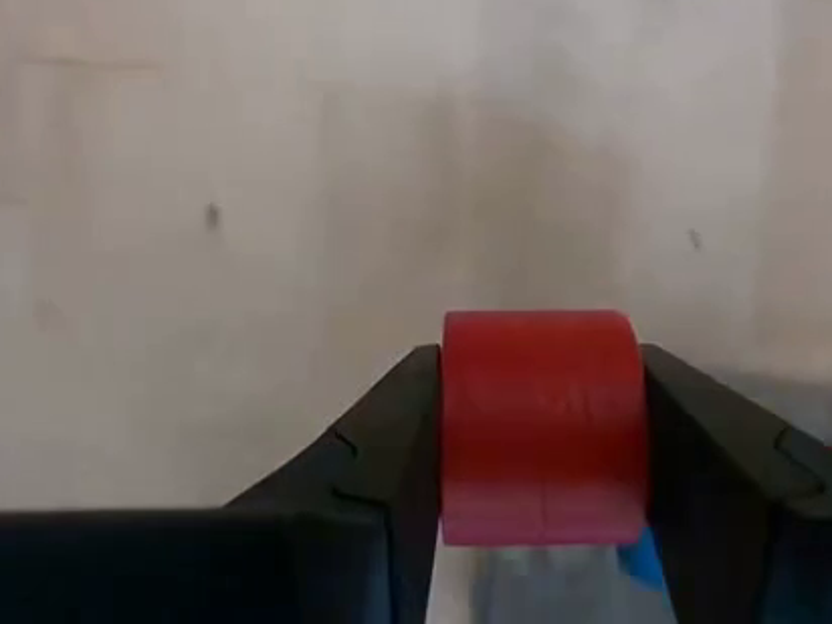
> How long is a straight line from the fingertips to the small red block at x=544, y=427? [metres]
0.02 metres
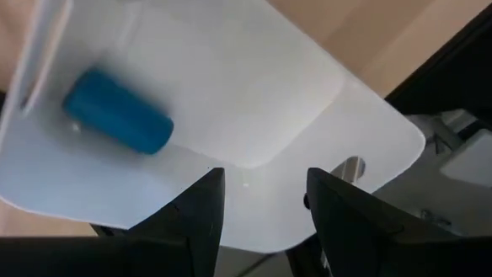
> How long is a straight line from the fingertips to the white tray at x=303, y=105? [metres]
0.13 metres
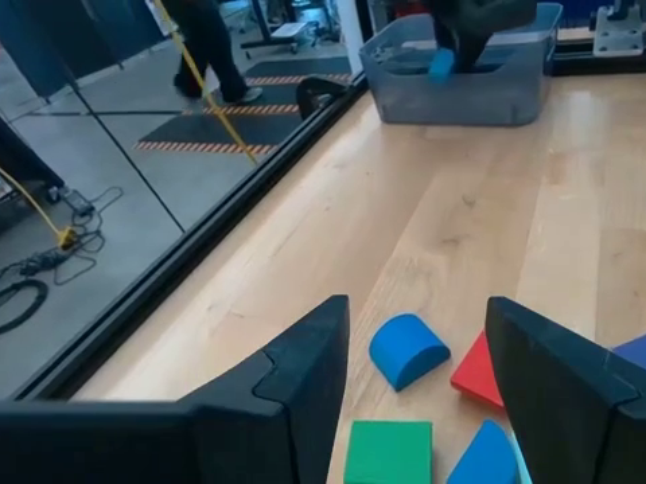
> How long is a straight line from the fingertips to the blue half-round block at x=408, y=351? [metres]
0.13 metres
